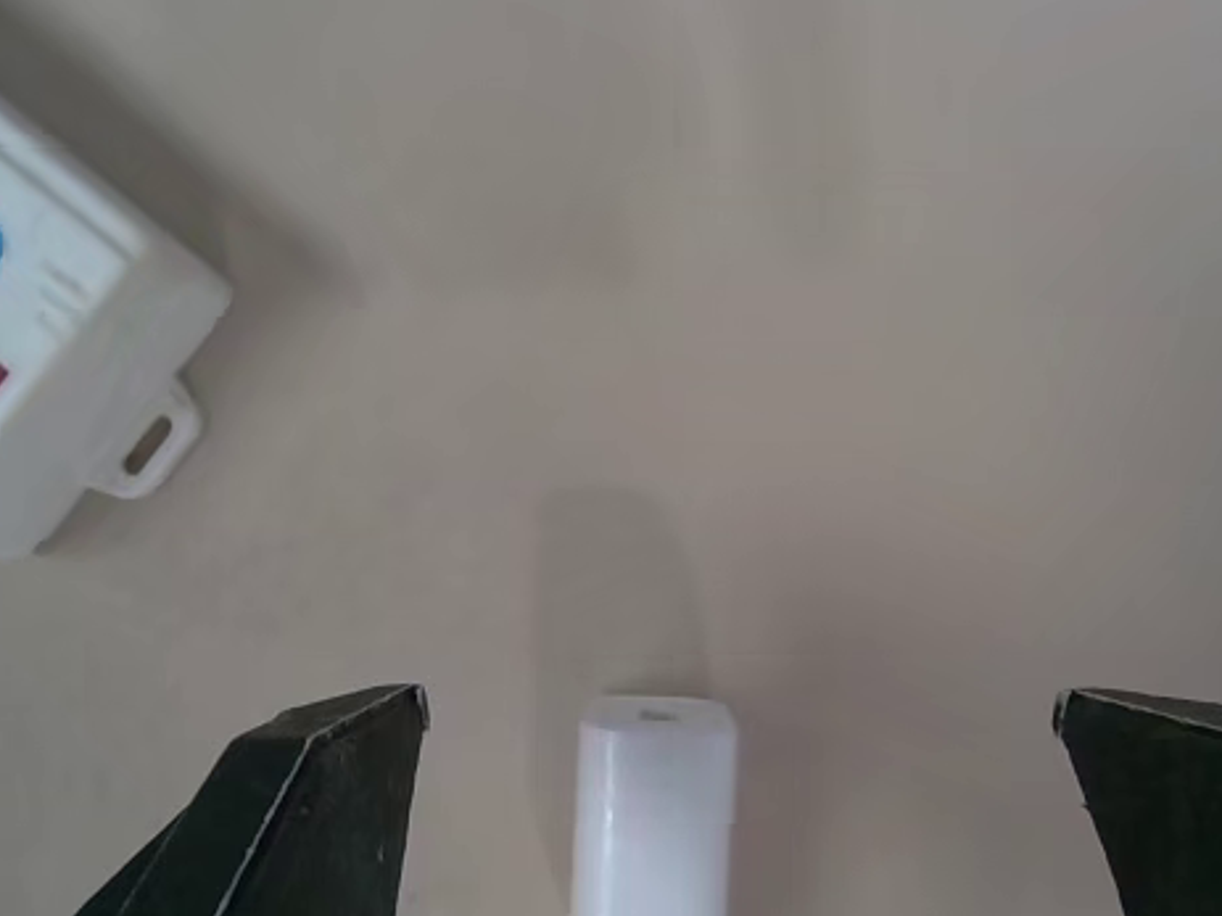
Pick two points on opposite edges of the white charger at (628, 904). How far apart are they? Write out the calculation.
Physical span ≈ 2.4 cm
Endpoints: (574, 902), (726, 910)
Span in the image = √((726 - 574)² + (910 - 902)²) = 152 px
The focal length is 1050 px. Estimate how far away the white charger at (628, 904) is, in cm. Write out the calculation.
Depth = focal length × physical span / span in the image = 1050 × 2.4 / 152 = 16.6 cm
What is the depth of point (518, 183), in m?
0.177
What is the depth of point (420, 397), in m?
0.178
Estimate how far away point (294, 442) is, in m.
0.176
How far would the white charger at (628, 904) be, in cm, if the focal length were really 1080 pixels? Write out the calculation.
Depth = focal length × physical span / span in the image = 1080 × 2.4 / 152 = 17.1 cm
